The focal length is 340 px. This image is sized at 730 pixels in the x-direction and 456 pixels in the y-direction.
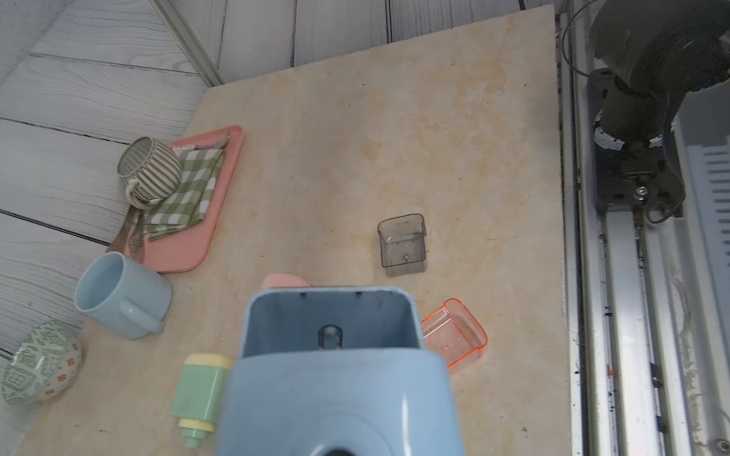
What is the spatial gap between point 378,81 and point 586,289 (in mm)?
439

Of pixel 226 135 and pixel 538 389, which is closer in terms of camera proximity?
pixel 538 389

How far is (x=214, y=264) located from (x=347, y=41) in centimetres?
47.3

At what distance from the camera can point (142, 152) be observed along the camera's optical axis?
0.596 meters

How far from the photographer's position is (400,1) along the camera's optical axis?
2.140 ft

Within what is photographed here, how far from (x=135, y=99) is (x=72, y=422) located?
54.0 centimetres

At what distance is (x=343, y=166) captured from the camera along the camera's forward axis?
0.535 metres

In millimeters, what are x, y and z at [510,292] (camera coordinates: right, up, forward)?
(146, -64, 364)

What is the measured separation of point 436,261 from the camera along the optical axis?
0.404 metres

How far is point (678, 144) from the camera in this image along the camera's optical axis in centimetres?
40.8

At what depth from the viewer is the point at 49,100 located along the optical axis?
526 millimetres

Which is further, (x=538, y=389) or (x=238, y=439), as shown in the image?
(x=538, y=389)

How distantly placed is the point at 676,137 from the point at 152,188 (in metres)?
0.703

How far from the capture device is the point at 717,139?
401mm

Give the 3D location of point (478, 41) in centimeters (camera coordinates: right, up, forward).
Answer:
(17.3, 26.8, 60.7)

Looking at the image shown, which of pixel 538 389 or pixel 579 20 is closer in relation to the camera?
pixel 538 389

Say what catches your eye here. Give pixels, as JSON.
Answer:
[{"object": "blue sharpener", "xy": [334, 421]}]

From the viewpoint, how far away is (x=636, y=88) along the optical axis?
1.153 ft
